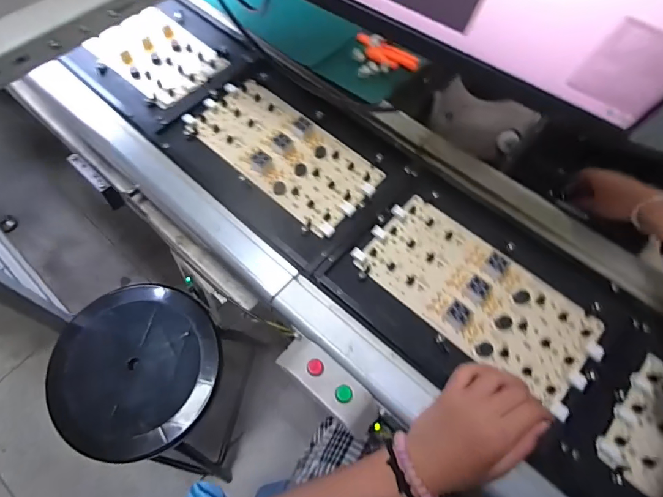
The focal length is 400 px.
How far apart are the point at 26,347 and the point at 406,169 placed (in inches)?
49.06

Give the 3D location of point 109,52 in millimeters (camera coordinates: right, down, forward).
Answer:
(-346, -305, 598)

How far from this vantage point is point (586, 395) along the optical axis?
43.6 centimetres

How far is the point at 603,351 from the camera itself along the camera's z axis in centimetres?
45.6

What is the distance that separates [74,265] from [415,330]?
50.77 inches

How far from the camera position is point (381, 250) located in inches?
19.76

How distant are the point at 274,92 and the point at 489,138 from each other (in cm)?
32.3

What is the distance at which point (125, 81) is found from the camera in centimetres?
58.6

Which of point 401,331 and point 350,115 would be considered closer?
point 401,331

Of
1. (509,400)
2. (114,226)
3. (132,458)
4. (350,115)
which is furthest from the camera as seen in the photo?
(114,226)

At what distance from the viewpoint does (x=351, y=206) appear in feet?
1.68

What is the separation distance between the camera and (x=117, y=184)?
2.044 ft

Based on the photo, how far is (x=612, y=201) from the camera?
1.661 feet

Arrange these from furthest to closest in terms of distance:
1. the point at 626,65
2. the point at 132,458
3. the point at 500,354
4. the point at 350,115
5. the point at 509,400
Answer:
the point at 132,458 > the point at 350,115 > the point at 500,354 > the point at 509,400 > the point at 626,65

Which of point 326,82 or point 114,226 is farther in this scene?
point 114,226

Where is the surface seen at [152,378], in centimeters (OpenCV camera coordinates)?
(-32.4, 23.4, 70.1)

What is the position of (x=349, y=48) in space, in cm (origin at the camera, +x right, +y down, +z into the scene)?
(2.7, -31.3, 63.4)

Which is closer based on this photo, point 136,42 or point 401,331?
point 401,331

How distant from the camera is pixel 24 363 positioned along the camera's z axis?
1097 mm

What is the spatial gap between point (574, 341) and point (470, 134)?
1.002 ft

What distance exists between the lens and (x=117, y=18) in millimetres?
474

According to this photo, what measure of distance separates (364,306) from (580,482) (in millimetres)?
259

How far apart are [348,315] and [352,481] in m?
0.16
